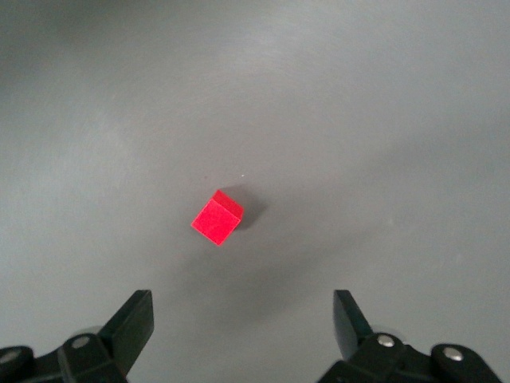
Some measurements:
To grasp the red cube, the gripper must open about 35 mm.
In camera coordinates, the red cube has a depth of 291 mm.
